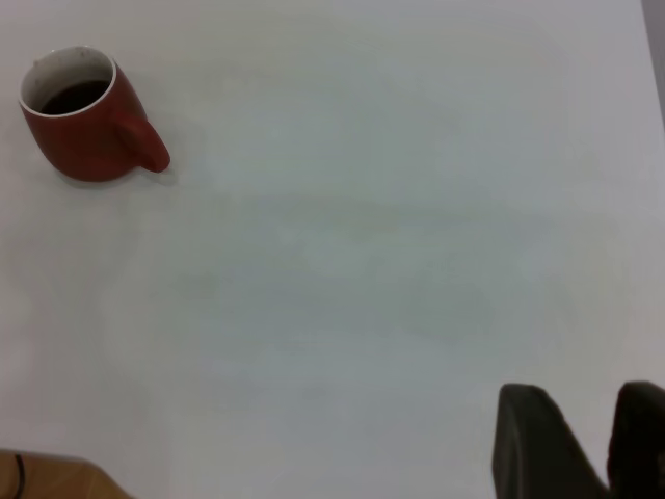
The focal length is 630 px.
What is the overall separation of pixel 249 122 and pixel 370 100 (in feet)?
0.394

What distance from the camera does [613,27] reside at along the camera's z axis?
665mm

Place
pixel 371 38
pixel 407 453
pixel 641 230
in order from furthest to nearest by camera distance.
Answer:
1. pixel 371 38
2. pixel 641 230
3. pixel 407 453

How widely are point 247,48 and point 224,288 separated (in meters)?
0.276

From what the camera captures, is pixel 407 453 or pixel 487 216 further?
pixel 487 216

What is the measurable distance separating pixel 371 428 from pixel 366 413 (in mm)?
12

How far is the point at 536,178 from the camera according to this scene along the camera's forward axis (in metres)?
0.574

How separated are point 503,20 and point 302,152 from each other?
26.9 centimetres

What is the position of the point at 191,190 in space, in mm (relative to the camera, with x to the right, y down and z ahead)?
(-123, -58, 574)

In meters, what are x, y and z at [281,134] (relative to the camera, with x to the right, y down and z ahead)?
(-0.044, -0.115, 0.604)

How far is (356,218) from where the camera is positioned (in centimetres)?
55.6

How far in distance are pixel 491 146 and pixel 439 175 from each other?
0.200ft

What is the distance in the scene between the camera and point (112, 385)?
0.487m

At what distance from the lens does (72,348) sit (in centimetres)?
50.2

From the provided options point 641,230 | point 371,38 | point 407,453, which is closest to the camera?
point 407,453

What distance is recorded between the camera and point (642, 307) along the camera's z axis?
0.513 m

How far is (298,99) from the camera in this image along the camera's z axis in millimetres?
625

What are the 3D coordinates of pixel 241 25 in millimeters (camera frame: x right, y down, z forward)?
(-90, -244, 675)

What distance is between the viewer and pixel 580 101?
2.023 feet

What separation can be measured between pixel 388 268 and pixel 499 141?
0.173 metres

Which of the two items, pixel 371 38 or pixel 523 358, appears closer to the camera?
pixel 523 358

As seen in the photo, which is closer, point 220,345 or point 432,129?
point 220,345

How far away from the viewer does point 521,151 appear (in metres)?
0.589
